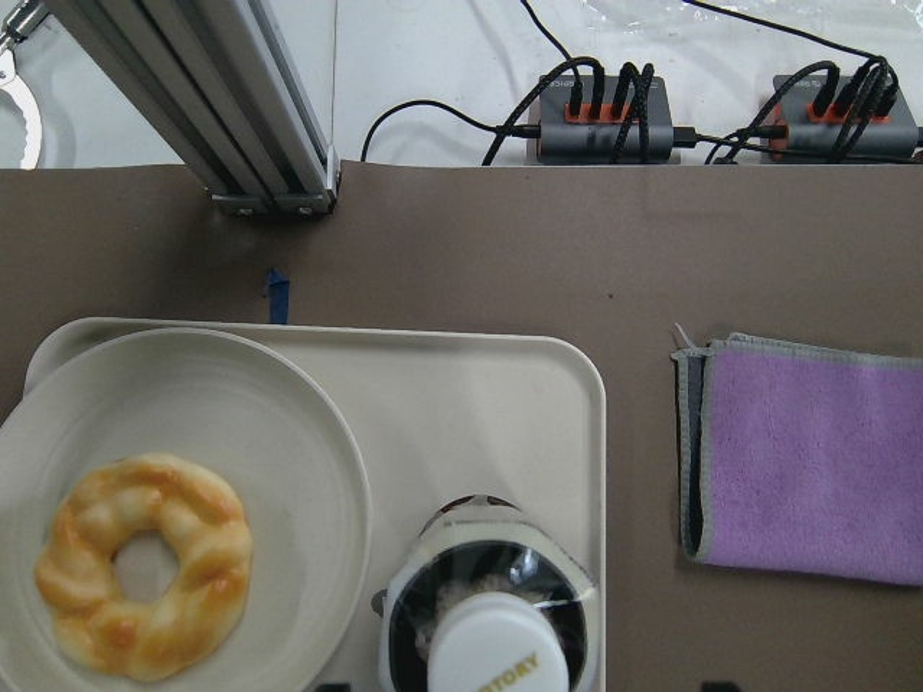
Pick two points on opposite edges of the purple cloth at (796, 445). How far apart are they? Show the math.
True span ≈ 11.7 cm
Opposite edges: (796, 343), (796, 571)
Span in the image = 571 - 343 = 228 px
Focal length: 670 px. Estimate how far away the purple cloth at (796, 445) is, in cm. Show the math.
Depth = focal length · true span / span in the image = 670 · 11.7 / 228 = 34.4 cm
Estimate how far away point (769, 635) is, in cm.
34.1
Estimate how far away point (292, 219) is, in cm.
38.2
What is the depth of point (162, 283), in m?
0.37
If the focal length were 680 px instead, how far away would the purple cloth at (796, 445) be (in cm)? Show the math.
Depth = focal length · true span / span in the image = 680 · 11.7 / 228 = 34.9 cm
